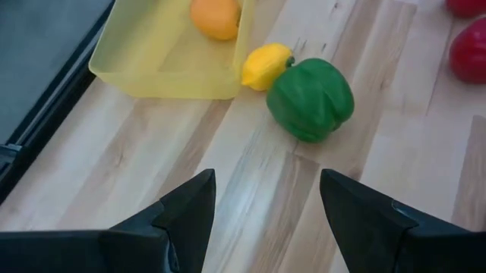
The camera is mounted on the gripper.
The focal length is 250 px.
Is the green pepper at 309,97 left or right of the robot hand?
right
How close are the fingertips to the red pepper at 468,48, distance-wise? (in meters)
0.282
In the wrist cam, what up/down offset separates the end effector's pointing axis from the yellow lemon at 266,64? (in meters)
0.040 up
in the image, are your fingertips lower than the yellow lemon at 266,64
yes
